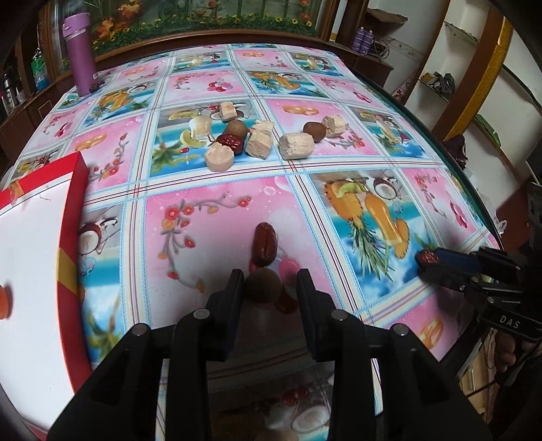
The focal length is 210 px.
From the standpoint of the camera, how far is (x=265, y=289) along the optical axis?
120 mm

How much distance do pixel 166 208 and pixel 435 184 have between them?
0.34m

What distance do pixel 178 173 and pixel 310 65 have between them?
1.508 feet

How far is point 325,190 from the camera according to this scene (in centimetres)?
17.9

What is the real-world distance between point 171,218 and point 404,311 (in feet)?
0.63

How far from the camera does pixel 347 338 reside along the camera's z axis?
63 millimetres

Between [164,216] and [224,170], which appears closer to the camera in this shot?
[164,216]

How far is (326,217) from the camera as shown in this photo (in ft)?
0.54

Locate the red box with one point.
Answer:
(73, 217)

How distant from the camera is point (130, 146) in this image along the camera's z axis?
0.585ft

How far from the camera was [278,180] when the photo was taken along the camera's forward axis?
177 mm

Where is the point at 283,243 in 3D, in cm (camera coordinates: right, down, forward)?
(1.0, 1.4, 14.6)

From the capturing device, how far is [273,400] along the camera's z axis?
89 mm

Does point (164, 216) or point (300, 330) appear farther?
point (164, 216)

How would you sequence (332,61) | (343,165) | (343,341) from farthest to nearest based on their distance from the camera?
(332,61)
(343,165)
(343,341)

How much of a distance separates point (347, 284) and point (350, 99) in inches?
13.55

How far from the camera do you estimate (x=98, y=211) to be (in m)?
0.14

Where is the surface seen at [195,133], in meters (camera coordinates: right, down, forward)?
(-0.078, -0.095, 0.198)
